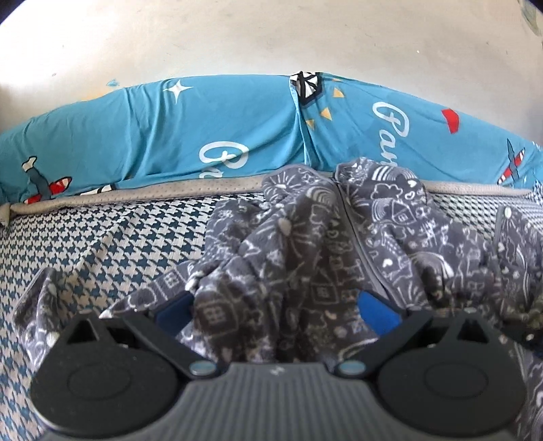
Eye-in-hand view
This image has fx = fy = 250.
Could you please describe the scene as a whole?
A crumpled dark grey garment with a lighter mottled pattern lies on a surface covered in black-and-white patterned fabric. Behind it is a bright blue fabric with colourful printed motifs, set against a pale wall. The black fingers of a gripper reach in from the bottom of the view.
From where this photo was taken, how far away is the spot at [352, 245]? Reply in plain English.
The z-distance from the camera to the spot at [352, 245] is 25.4 cm.
Judging from the image, how far is the spot at [237, 287] from the houndstooth bed cover at [101, 244]? Reply in plain English.
The 3D distance between the spot at [237, 287] and the houndstooth bed cover at [101, 244] comes to 20.8 cm.
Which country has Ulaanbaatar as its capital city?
Ulaanbaatar is the capital city of Mongolia.
distance camera the houndstooth bed cover at [101, 244]
Reply in plain English.
The houndstooth bed cover at [101, 244] is at a depth of 25.3 cm.
Compute the depth of the spot at [237, 287] in camera coordinates. Reply in plain English.
The spot at [237, 287] has a depth from the camera of 16.0 cm.
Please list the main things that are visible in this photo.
The photo shows a dark grey patterned garment, a black-and-white patterned cover, a blue printed fabric, a pale wall and black gripper fingers.
